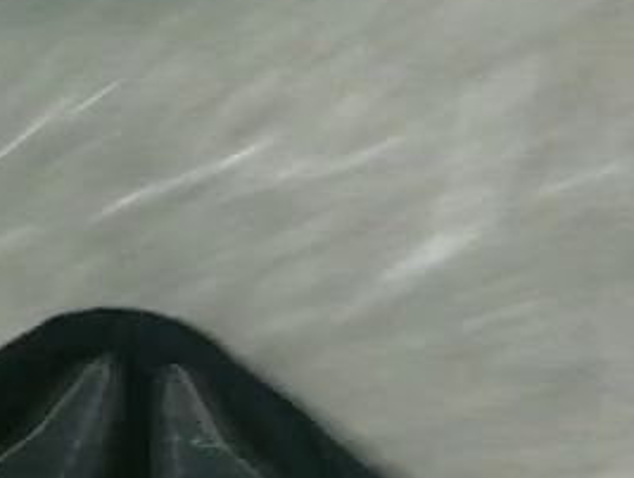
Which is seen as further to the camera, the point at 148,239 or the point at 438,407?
the point at 438,407

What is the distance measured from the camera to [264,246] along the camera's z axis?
15.80 inches

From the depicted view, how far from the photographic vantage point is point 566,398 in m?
0.458

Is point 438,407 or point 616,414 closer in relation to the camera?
point 438,407

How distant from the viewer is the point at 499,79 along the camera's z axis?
47.9cm

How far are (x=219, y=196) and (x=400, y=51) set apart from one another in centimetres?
12.1

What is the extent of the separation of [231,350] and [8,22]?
0.163 m

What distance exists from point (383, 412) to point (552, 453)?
0.091m

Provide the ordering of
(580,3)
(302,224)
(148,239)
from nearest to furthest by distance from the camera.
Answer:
(148,239) < (302,224) < (580,3)

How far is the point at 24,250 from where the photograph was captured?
1.157ft

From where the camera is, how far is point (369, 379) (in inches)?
16.21

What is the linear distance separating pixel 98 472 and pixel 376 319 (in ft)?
1.079

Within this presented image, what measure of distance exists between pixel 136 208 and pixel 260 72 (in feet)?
0.286

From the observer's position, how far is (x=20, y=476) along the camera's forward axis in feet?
0.299

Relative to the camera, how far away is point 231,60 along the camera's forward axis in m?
0.412

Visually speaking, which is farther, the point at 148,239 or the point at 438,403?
the point at 438,403

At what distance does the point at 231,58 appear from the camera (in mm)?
412

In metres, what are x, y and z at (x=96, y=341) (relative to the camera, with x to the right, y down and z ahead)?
(-0.086, 0.040, 0.355)

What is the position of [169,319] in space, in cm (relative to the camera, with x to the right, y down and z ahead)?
(-6.0, 3.3, 37.3)

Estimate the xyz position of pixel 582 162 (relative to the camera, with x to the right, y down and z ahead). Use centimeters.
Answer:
(13.1, -3.8, 49.2)

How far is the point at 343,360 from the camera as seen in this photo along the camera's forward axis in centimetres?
40.8

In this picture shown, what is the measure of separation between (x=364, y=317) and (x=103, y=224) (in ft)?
0.404

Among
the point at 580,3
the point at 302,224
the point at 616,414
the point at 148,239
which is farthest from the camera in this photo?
the point at 580,3
